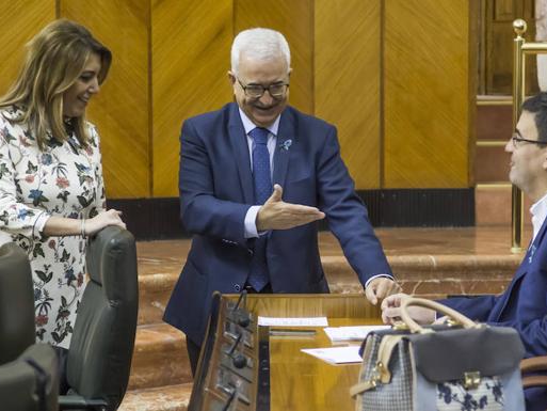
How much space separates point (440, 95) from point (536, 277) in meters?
6.56

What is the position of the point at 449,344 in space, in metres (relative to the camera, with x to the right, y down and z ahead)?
(0.30, 0.23, 3.33)

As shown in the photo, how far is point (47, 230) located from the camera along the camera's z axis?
17.6 feet

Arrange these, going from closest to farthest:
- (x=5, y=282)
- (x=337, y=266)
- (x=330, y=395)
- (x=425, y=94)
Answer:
(x=5, y=282) → (x=330, y=395) → (x=337, y=266) → (x=425, y=94)

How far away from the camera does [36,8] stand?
1007 cm

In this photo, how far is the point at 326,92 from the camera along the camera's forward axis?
10997 millimetres

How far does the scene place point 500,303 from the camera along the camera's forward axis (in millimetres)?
4881

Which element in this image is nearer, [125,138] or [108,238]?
[108,238]

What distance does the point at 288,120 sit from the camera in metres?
5.64

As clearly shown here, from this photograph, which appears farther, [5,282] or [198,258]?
[198,258]

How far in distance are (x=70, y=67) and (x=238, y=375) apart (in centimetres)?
161

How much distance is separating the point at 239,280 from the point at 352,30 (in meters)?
5.71

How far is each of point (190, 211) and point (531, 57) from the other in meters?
10.0

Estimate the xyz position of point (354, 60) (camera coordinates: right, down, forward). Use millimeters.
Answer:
(454, -813, 11069)

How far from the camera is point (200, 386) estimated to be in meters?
4.12

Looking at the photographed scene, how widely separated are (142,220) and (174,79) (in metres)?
0.77

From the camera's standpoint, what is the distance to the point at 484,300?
5130 millimetres

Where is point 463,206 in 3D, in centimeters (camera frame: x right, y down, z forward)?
(108, 1, 1126)

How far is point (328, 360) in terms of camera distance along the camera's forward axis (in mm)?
4518

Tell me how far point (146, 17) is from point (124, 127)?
0.59m

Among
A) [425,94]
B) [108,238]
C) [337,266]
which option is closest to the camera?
[108,238]

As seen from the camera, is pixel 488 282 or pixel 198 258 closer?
pixel 198 258

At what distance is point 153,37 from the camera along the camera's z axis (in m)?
10.5
